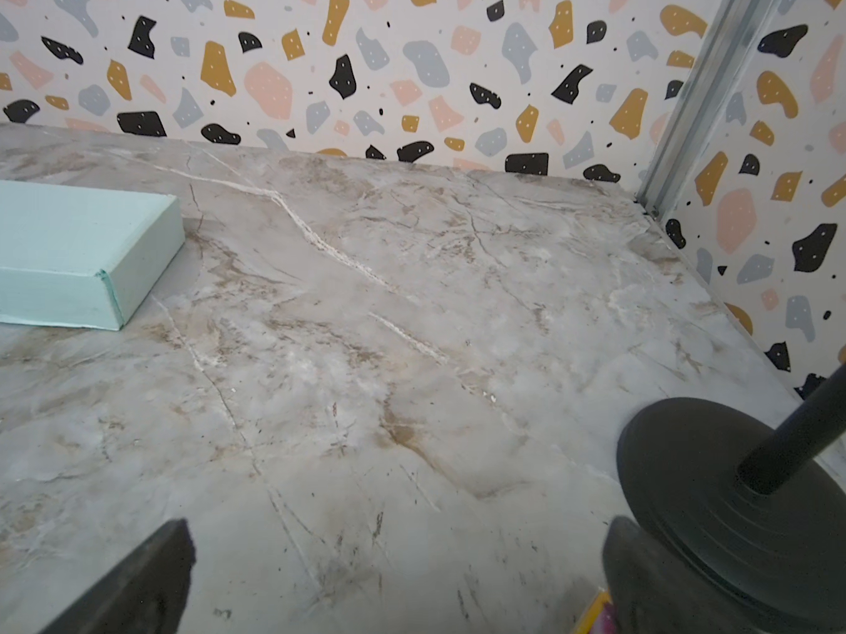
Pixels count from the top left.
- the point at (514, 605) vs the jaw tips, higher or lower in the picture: Lower
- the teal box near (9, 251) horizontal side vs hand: Left
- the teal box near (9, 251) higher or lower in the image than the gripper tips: Higher
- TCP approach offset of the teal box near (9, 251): 196 mm
